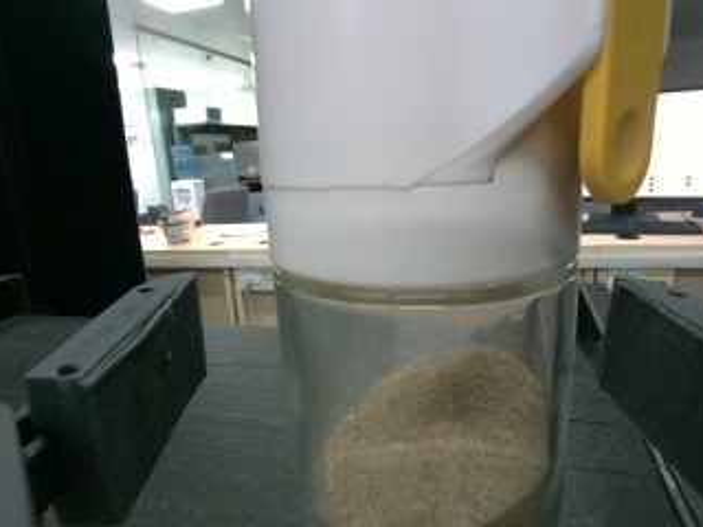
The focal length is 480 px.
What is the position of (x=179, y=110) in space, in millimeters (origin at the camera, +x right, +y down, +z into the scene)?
(-1778, -1576, 4930)

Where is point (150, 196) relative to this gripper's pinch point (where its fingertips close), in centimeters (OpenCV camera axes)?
(-200.9, -67.3, 464.8)

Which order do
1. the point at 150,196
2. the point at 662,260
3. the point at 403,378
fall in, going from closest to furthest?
the point at 403,378 < the point at 662,260 < the point at 150,196

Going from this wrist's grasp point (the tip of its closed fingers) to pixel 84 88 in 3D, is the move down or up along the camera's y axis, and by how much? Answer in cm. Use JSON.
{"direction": "up", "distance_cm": 41.2}

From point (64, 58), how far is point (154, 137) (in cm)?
397.6

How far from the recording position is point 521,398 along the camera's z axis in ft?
0.286

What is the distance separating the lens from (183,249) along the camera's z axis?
170.7cm

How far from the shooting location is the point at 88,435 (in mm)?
64

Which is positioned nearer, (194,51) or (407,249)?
(407,249)

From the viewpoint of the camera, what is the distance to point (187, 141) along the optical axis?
16.426ft

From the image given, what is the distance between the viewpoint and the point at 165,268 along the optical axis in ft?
5.529

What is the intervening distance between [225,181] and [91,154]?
3.913 m

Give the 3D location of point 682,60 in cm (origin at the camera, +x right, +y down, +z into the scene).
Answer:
(332.6, -204.6, 474.2)

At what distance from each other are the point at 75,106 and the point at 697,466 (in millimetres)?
1315

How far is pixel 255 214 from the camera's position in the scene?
4742mm

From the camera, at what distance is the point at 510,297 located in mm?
81

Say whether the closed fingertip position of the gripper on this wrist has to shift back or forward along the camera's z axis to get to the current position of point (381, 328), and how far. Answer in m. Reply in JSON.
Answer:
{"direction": "back", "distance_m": 0.029}

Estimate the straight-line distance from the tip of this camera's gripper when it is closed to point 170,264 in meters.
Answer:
1.686

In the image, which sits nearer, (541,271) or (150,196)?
(541,271)

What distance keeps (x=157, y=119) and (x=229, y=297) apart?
3750mm

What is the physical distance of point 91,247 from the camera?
3.933 feet

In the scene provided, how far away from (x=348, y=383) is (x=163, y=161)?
5240 millimetres

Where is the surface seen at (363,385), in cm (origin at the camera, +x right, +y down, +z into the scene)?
(0.2, 2.2, 8.7)

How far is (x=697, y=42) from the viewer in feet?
15.283

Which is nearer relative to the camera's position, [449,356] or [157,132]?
[449,356]

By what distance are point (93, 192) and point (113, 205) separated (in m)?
0.053

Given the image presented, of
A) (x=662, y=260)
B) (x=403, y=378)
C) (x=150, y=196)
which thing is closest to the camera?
(x=403, y=378)
